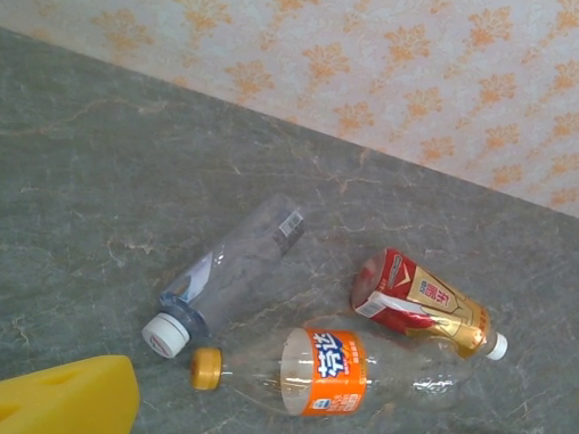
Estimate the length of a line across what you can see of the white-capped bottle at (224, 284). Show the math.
Real span: about 17.4 cm
Edges: (152, 349), (302, 217)
Apparent span = sqrt((302 - 152)^2 + (349 - 217)^2) = 200 px
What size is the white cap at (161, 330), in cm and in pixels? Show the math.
Real span: about 3.2 cm
Edges: (151, 320), (180, 350)
Apparent span = sqrt((180 - 151)^2 + (350 - 320)^2) = 42 px
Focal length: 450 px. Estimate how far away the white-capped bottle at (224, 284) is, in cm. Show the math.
Depth = focal length * real span / apparent span = 450 * 17.4 / 200 = 39.1 cm
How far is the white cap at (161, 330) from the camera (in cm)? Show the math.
Depth = focal length * real span / apparent span = 450 * 3.2 / 42 = 34.3 cm
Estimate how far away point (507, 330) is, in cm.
58.5
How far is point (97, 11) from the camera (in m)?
0.454
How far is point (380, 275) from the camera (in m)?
0.447
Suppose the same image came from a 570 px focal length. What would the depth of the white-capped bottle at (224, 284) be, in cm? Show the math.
Depth = focal length * real span / apparent span = 570 * 17.4 / 200 = 49.6 cm
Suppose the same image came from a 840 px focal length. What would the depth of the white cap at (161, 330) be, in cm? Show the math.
Depth = focal length * real span / apparent span = 840 * 3.2 / 42 = 64.0 cm
